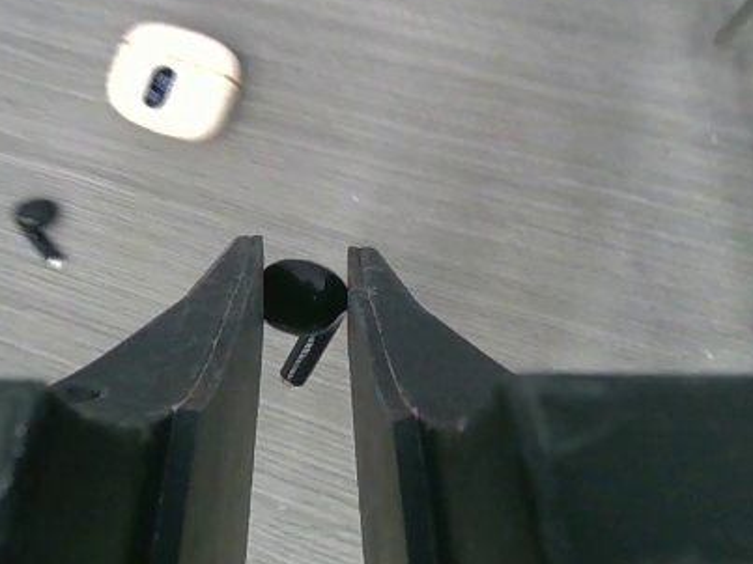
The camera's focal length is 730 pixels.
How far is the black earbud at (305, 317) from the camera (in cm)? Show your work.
Actual span: about 2.7 cm
Edge pixels: (305, 260), (305, 381)
Span in the image = 381 - 260 = 121 px
Depth = focal length * actual span / span in the image = 730 * 2.7 / 121 = 16.3 cm
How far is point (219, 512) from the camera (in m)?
0.096
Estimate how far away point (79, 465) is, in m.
0.045
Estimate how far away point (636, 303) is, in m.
0.275
